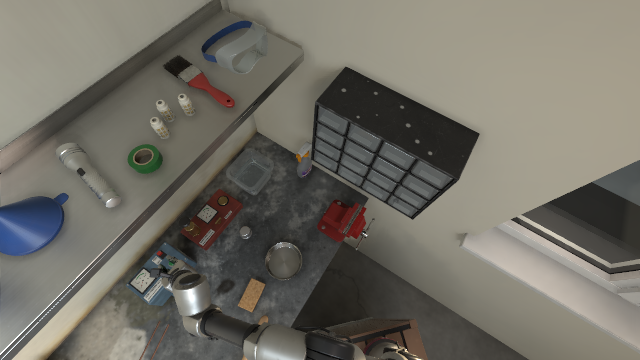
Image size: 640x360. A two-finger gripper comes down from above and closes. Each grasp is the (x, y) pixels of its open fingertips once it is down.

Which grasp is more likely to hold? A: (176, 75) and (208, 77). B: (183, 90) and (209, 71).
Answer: B

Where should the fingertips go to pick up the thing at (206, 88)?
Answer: [[189, 90], [210, 75]]

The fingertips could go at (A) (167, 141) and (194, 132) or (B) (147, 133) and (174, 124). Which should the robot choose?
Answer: B

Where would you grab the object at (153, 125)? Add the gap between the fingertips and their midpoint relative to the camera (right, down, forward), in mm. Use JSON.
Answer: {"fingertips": [[159, 142], [161, 117]], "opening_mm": 67, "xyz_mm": [-351, -111, 621]}

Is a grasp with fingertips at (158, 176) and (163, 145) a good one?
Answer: No

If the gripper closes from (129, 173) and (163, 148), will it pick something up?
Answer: Yes

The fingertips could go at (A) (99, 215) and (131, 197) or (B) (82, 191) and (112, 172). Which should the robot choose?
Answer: B

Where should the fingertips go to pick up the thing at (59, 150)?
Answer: [[81, 186], [106, 170]]

